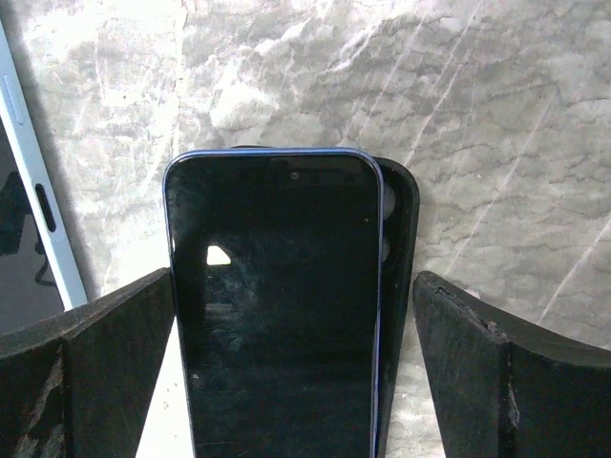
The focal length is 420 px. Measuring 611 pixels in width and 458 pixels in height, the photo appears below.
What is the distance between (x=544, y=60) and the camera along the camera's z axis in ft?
0.448

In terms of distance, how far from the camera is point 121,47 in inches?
6.02

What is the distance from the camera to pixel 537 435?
6.8cm

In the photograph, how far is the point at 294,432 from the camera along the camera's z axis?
6.08 inches

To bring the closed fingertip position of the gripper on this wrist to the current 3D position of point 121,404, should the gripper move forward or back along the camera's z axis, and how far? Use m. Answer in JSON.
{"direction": "back", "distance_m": 0.044}

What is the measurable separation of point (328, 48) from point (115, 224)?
10.7 centimetres

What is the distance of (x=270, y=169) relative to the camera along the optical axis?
5.02 inches

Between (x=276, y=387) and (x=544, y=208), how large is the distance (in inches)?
4.54

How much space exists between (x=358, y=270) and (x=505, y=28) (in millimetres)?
95

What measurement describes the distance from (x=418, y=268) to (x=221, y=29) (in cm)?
11.3

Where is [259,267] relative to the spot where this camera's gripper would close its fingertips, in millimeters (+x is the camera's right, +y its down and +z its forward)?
(-12, -5, -14)

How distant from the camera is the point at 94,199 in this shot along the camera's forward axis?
166 millimetres

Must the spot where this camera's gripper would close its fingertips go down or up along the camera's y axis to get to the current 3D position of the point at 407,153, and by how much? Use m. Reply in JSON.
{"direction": "up", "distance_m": 0.045}

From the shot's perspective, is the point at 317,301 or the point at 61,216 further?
the point at 61,216

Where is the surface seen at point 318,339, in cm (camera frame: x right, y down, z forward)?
(0.4, 3.8, 14.2)

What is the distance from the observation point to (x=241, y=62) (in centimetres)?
14.9

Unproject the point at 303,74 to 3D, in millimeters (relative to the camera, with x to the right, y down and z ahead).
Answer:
(-1, -55, 147)

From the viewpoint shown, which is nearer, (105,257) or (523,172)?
(523,172)

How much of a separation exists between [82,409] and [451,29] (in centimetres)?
15.2

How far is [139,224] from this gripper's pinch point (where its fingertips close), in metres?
0.068

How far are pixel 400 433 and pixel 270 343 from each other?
0.074 m

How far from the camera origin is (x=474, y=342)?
93mm

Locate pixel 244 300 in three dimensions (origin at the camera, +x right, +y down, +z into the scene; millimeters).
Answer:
(-20, 24, 139)

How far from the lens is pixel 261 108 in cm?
15.1
